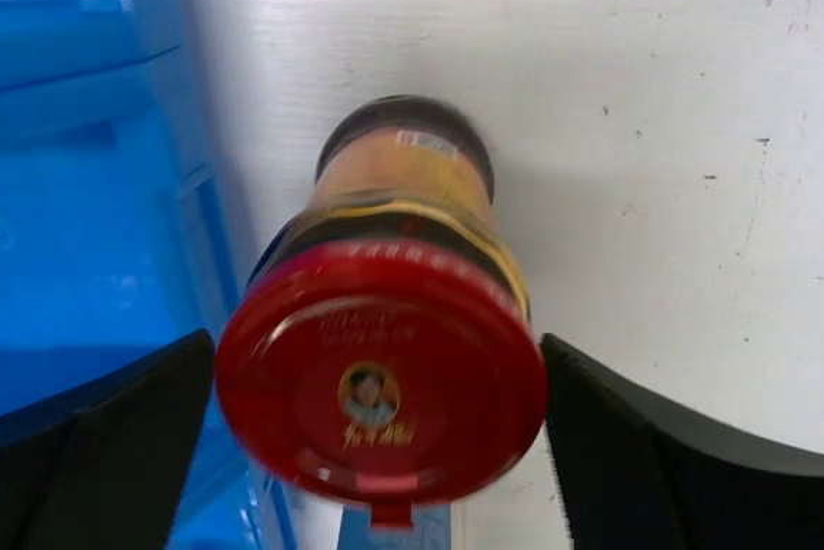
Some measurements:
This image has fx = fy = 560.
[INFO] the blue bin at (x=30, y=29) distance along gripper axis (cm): 5.2
